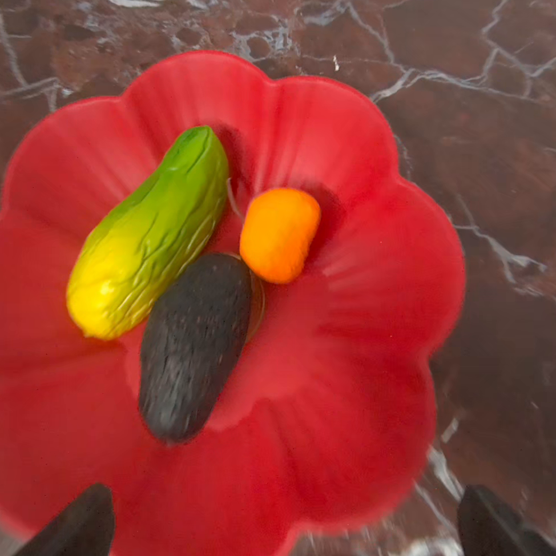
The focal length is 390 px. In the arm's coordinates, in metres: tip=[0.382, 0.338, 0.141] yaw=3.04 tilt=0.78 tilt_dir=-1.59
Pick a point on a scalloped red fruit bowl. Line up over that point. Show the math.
Scalloped red fruit bowl: pixel (305, 455)
Going straight down, the gripper lands at: (294, 456)
Error right in the picture ≈ 0.005 m
Error up in the picture ≈ 0.001 m
Picture right, in the arm's axes = (cos(yaw), sin(yaw)) = (cos(3.04), sin(3.04)) = (-0.995, 0.101)
Picture up, in the arm's axes = (-sin(yaw), cos(yaw)) = (-0.101, -0.995)
Move = error right × picture right + error up × picture up = 0.005 × (-0.995, 0.101) + 0.001 × (-0.101, -0.995) = (-0.005, 0.000) m
Goal = tip + move = (0.382, 0.338) + (-0.005, 0.000) = (0.377, 0.338) m
Length of the move = √((-0.005)² + 0.000²) = 0.005 m
Lined up to begin with (within 0.02 m)? 0.005 < 0.02, so yes
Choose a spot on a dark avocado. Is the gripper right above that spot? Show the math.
Dark avocado: pixel (195, 331)
Going straight down, the gripper lands at: (294, 456)
Error right in the picture ≈ -0.046 m
Error up in the picture ≈ 0.055 m
Picture right, in the arm's axes = (cos(yaw), sin(yaw)) = (cos(3.04), sin(3.04)) = (-0.995, 0.101)
Picture up, in the arm's axes = (-sin(yaw), cos(yaw)) = (-0.101, -0.995)
Move = error right × picture right + error up × picture up = -0.046 × (-0.995, 0.101) + 0.055 × (-0.101, -0.995) = (0.040, -0.059) m
Goal = tip + move = (0.382, 0.338) + (0.040, -0.059) = (0.422, 0.279) m
Length of the move = √(0.040² + (-0.059)²) = 0.071 m
Lined up (within 0.02 m)? 0.071 ≥ 0.02, so no
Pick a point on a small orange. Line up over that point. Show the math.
Small orange: pixel (282, 213)
Going straight down, the gripper lands at: (294, 456)
Error right in the picture ≈ -0.004 m
Error up in the picture ≈ 0.113 m
Picture right, in the arm's axes = (cos(yaw), sin(yaw)) = (cos(3.04), sin(3.04)) = (-0.995, 0.101)
Picture up, in the arm's axes = (-sin(yaw), cos(yaw)) = (-0.101, -0.995)
Move = error right × picture right + error up × picture up = -0.004 × (-0.995, 0.101) + 0.113 × (-0.101, -0.995) = (-0.007, -0.113) m
Goal = tip + move = (0.382, 0.338) + (-0.007, -0.113) = (0.375, 0.225) m
Length of the move = √((-0.007)² + (-0.113)²) = 0.113 m
Lined up to begin with (within 0.02 m)? 0.113 ≥ 0.02, so no
